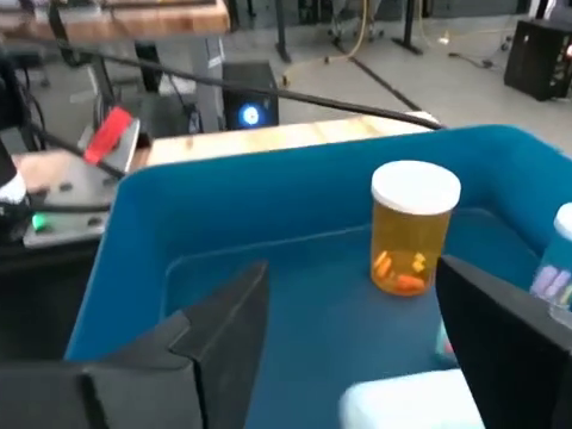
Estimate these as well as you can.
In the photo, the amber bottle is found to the right of the gripper.
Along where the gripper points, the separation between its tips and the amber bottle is 9.0 cm.
